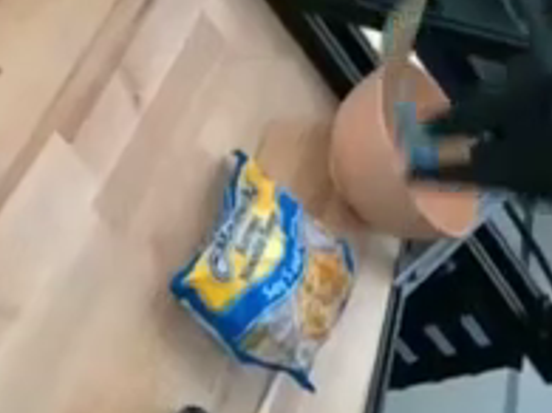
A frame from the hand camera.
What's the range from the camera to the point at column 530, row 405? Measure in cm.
301 centimetres
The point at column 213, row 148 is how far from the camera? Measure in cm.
63 centimetres
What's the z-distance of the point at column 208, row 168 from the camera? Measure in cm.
62 centimetres
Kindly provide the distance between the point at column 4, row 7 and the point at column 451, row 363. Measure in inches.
25 inches
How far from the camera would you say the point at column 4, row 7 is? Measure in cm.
51 centimetres
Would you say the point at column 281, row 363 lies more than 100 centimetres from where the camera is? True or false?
false
